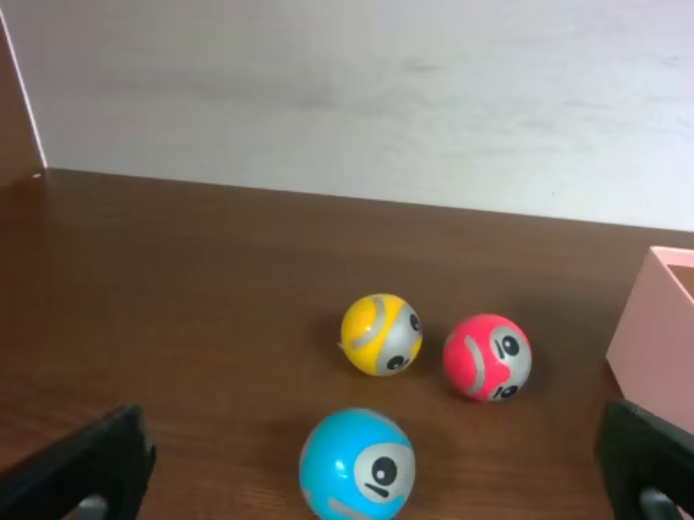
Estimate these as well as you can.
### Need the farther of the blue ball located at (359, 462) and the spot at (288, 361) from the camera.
spot at (288, 361)

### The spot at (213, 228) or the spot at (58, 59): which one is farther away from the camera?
spot at (58, 59)

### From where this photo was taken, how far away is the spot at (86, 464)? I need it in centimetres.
7.8

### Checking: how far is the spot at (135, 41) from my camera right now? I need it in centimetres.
61.9

